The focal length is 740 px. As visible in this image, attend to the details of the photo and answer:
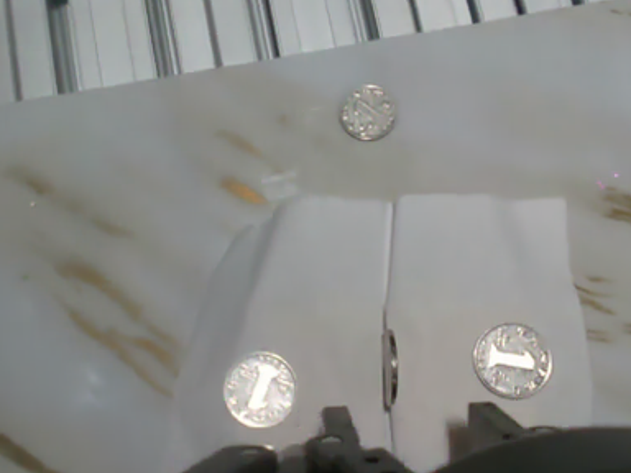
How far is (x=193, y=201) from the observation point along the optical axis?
1.031 feet

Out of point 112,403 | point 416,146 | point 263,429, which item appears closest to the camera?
point 263,429

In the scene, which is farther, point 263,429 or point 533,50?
point 533,50

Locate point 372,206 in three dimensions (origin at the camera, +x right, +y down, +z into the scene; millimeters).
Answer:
(20, -11, 260)

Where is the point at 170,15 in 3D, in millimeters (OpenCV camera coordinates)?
(-66, -100, 337)

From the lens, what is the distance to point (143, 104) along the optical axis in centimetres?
32.5

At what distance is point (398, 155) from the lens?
31.9cm

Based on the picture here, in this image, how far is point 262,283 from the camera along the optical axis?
0.841ft

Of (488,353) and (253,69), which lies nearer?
(488,353)

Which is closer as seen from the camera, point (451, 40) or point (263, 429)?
point (263, 429)

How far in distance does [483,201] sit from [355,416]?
8.8cm

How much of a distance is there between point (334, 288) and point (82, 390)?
11.7 centimetres

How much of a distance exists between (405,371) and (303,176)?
10.5cm

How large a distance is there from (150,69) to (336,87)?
0.083m

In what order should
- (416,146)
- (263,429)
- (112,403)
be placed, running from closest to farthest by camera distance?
(263,429), (112,403), (416,146)

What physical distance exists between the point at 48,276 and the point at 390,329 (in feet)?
0.488

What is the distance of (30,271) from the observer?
30.7 cm

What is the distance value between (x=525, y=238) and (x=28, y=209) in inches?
7.96

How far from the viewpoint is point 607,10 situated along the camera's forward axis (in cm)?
33.6

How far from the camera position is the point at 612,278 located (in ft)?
1.009

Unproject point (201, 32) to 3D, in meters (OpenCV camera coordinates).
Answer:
(-0.052, -0.092, 0.335)

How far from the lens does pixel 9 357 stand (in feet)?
0.978

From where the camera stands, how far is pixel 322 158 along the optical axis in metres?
0.319
